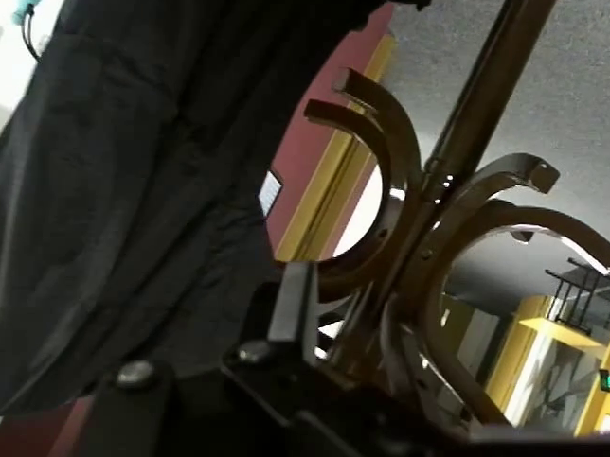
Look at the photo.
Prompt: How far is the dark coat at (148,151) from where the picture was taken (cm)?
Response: ~31.0 centimeters

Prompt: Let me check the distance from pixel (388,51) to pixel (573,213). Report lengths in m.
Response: ~2.349 meters

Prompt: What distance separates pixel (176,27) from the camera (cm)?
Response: ~31.0 centimeters

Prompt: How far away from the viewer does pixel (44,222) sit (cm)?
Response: ~30.4 centimeters

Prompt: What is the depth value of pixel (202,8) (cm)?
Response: ~31.9 centimeters

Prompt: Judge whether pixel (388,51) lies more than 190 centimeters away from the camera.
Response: Yep

